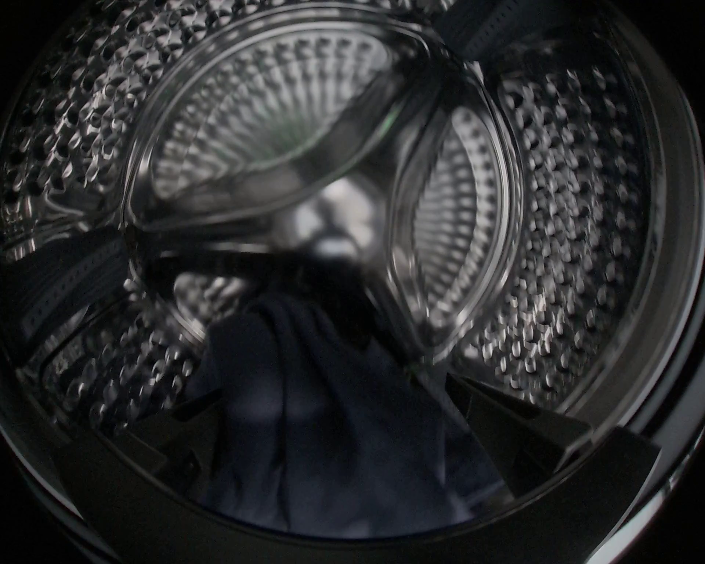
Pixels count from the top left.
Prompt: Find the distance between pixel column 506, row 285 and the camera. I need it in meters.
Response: 0.225 m

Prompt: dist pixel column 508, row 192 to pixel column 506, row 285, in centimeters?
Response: 12.9 cm

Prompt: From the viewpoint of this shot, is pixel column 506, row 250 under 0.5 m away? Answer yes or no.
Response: yes

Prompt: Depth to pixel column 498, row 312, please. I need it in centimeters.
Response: 22.6 cm

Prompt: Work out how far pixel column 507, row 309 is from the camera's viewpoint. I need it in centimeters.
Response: 21.7 cm

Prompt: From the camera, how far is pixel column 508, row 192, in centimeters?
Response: 20.1 cm

